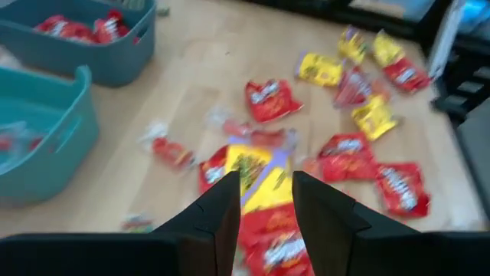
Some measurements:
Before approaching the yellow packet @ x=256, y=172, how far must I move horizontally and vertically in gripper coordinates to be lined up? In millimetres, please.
It's 1 millimetre right and 77 millimetres down.
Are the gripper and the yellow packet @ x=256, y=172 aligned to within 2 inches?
no
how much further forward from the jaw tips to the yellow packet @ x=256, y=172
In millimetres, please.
About 160 millimetres along the axis.
